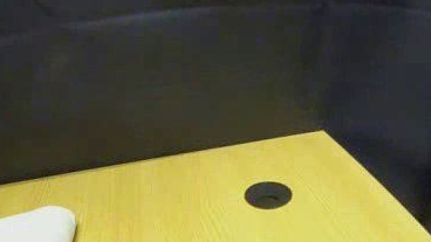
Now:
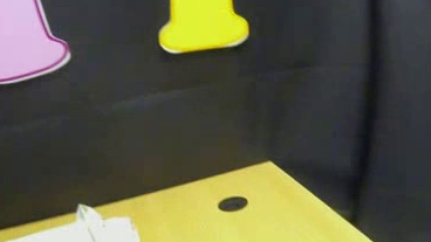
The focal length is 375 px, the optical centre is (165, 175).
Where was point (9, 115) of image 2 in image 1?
out of view
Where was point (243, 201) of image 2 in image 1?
[283, 192]
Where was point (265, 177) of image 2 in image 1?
[316, 154]
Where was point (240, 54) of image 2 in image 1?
out of view
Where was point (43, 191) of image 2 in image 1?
out of view
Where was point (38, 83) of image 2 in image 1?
out of view
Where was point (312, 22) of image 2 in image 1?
out of view
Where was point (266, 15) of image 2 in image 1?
out of view
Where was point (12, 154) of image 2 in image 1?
out of view
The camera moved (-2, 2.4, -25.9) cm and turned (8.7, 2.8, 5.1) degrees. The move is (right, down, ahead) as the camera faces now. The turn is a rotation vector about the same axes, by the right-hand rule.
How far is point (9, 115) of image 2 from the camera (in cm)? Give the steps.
Match in image 1: out of view, so can't triangulate
Depth ≈ 61.2 cm
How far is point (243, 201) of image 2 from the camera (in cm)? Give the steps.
Match in image 1: (283, 192)
Lens distortion: too large to triangulate
Depth ≈ 68.8 cm
